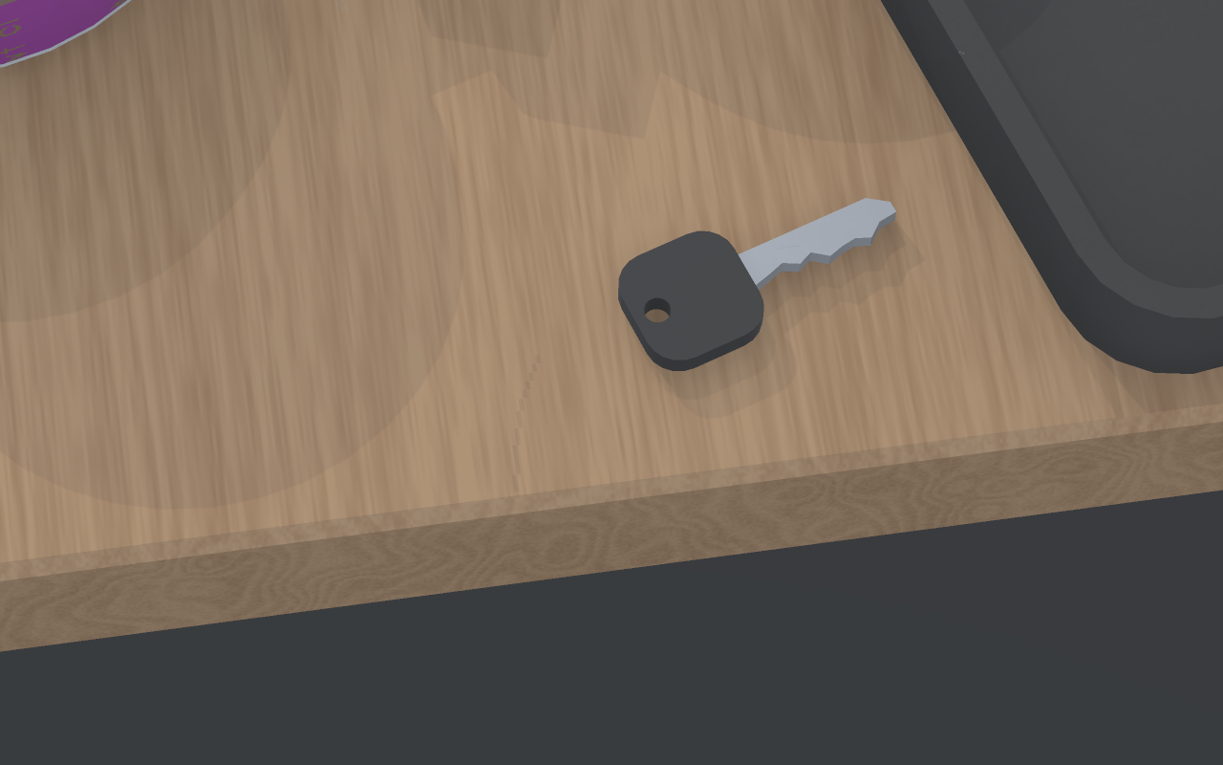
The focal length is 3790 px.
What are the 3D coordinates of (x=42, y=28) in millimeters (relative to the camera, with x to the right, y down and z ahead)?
(-85, -53, 564)

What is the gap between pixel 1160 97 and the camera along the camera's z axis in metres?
0.572

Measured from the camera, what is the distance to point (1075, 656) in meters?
1.382

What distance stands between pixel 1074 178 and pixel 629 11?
7.3 centimetres

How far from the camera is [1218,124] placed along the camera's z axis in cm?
57.0

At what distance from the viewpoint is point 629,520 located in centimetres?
55.4

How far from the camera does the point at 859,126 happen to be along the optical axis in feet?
1.877

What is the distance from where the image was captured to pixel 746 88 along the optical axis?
0.575 metres

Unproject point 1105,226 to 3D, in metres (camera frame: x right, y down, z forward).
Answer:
(0.073, -0.023, 0.562)

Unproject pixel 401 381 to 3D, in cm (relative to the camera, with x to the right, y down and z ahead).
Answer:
(-3.1, 0.0, 55.2)

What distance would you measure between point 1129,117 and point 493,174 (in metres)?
0.096

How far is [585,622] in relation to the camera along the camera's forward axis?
138.4 centimetres

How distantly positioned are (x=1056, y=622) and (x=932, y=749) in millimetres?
69

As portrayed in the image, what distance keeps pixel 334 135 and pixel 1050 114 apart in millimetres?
108

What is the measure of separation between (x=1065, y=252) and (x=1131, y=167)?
2.6cm

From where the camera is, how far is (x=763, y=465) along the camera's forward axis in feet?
1.798

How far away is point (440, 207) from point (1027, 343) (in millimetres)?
89

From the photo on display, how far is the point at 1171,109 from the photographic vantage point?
1.873ft
